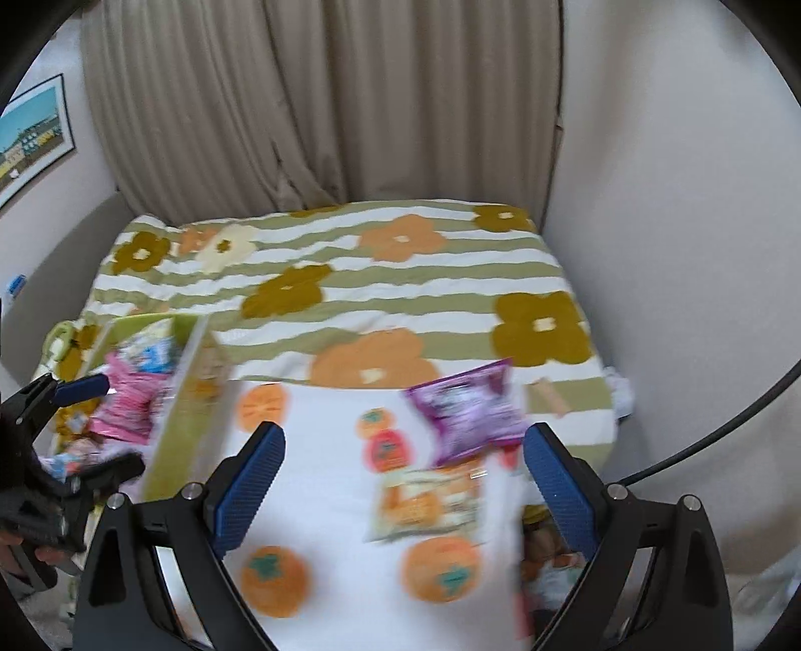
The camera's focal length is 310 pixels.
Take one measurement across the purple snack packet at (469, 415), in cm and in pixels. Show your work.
Real size ≈ 9.5 cm
Edge pixels: (457, 374), (481, 453)
Size in the image = √((481 - 457)² + (453 - 374)²) = 83 px
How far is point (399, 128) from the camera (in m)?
0.992
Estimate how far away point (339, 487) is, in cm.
33.6
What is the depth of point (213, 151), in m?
1.021
